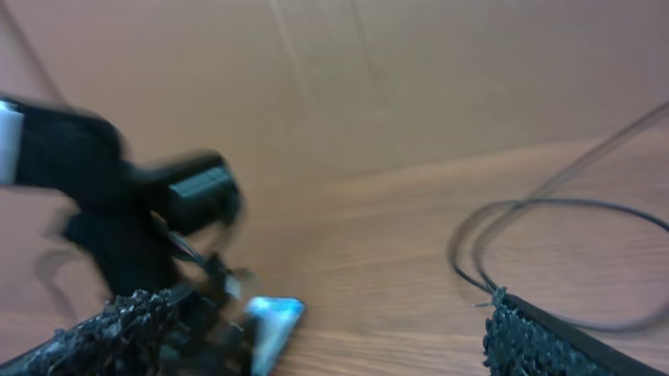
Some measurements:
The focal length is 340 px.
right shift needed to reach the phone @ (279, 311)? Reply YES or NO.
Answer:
NO
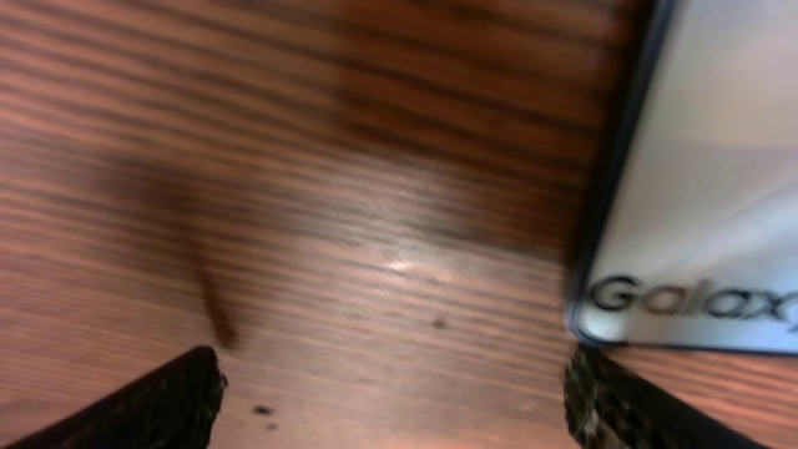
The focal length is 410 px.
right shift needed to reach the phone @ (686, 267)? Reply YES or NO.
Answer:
YES
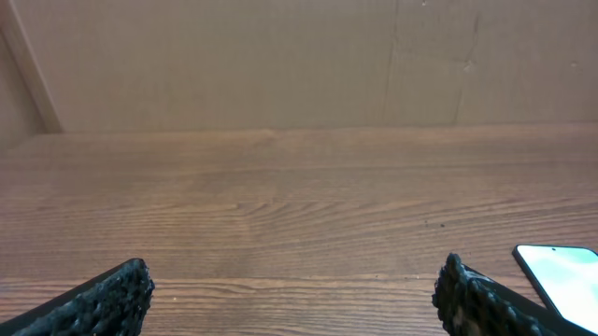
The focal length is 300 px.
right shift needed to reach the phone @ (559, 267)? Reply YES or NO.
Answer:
YES
